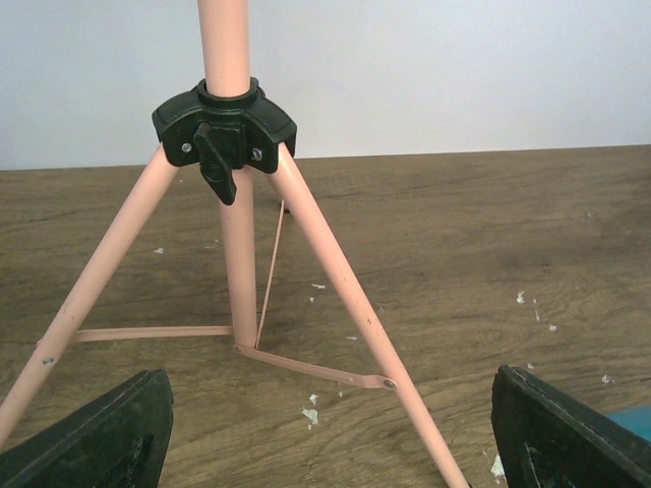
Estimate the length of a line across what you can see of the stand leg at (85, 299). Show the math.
Physical size ≈ 1.3 cm
Edges: (71, 291), (93, 305)
Apparent size = √((93 - 71)² + (305 - 291)²) = 26 px
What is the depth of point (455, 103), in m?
0.593
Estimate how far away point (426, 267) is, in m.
0.476
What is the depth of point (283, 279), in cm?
44.2
